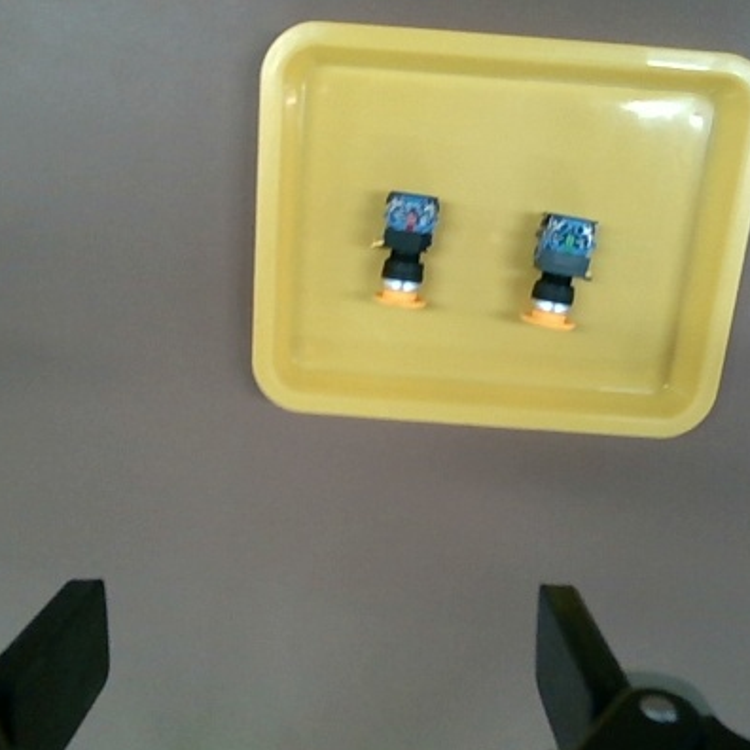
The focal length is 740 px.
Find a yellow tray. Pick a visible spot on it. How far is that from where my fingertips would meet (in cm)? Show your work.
Where the fingertips would meet: pixel (329, 601), depth ≈ 16.4 cm
Yellow tray: pixel (641, 141), depth ≈ 50.4 cm
Forward = object depth − fingertip depth = 50.4 − 16.4 = 34.0 cm
Right of the fingertips ≈ 19.2 cm
Down from the fingertips ≈ -19.3 cm
Total distance = √(forward² + right² + down²) = √(34.0² + 19.2² + (-19.3)²) = 43.6 cm
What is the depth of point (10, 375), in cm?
55.3
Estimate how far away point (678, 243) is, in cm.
52.2
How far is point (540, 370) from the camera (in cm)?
54.8
